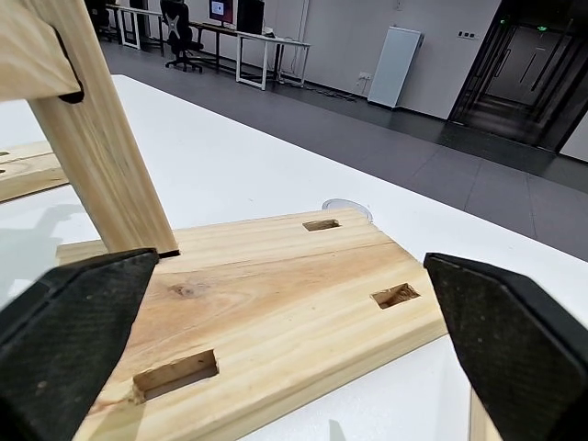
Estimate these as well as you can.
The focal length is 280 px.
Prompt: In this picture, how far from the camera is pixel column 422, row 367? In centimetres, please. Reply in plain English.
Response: Maybe 17.6 centimeters.

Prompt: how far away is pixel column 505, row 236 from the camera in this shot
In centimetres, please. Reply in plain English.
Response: Close to 34.4 centimeters.

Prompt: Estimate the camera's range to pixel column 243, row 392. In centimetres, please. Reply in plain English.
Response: I'd say 12.2 centimeters.

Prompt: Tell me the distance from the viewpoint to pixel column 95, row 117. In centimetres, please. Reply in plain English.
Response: The depth is 13.3 centimeters.

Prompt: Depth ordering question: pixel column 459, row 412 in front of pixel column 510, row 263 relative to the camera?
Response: Yes

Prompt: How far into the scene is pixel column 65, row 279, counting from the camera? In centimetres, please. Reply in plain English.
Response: About 6.1 centimeters from the camera.

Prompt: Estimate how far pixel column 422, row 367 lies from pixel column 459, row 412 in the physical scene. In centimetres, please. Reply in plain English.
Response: Approximately 2.8 centimeters.

